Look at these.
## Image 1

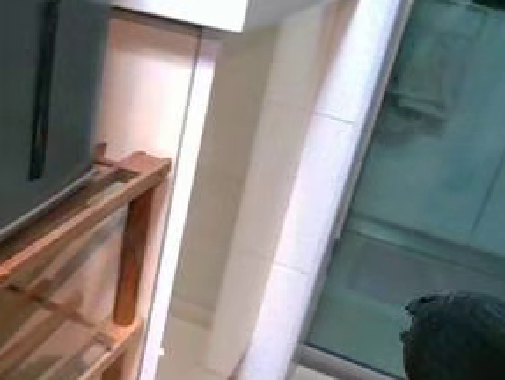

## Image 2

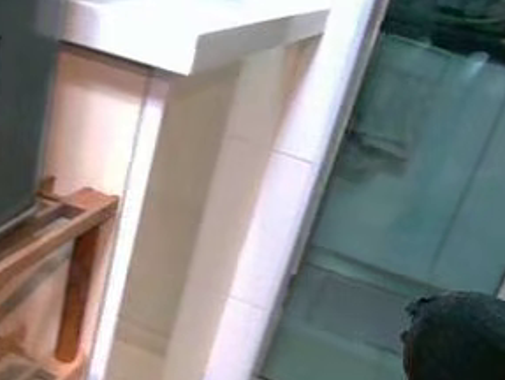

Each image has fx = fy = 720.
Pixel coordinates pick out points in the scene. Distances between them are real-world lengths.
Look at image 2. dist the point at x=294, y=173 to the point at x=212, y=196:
0.283 m
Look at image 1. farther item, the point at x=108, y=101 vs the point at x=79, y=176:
the point at x=108, y=101
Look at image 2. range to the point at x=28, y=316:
0.693 m
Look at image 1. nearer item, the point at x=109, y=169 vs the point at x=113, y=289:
the point at x=109, y=169
